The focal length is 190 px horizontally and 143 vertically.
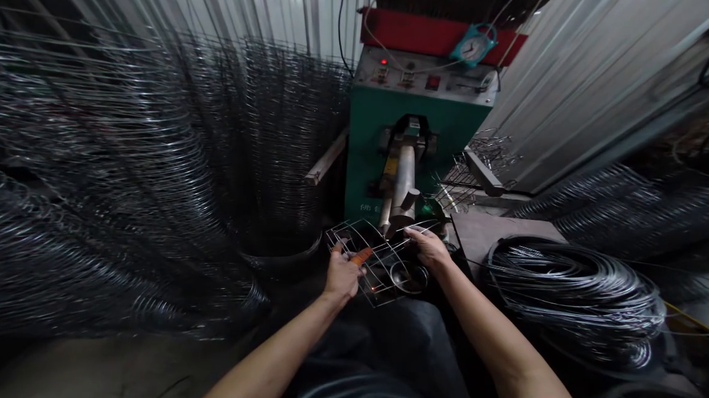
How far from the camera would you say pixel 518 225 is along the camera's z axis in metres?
0.749

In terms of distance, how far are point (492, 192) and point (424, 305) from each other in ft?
1.262

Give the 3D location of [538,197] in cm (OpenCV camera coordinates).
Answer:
(118.5, -1.0, 113.3)

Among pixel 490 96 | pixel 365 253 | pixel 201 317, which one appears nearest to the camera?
pixel 365 253

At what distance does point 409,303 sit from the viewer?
1.527 feet

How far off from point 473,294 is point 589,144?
5.156ft

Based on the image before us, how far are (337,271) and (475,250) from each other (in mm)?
533

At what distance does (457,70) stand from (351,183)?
1.754 ft

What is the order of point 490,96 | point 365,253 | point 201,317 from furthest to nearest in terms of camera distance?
point 201,317, point 490,96, point 365,253

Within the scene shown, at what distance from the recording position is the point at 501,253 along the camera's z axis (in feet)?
1.845

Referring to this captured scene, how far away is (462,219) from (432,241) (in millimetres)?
494

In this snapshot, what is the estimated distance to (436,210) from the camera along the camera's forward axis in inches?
36.61

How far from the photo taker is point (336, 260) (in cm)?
37.6

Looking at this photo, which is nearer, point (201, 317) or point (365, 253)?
point (365, 253)

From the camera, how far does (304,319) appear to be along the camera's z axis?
303 millimetres

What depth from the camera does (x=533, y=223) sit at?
2.497 ft

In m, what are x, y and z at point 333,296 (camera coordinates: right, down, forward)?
(-0.031, 0.205, 0.320)

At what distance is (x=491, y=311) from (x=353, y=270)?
228 millimetres

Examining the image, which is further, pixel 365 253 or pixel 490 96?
pixel 490 96

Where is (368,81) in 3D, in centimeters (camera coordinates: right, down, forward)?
(3.4, -37.1, 44.9)

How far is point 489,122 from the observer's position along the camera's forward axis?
0.968 meters

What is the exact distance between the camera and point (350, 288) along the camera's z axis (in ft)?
1.104
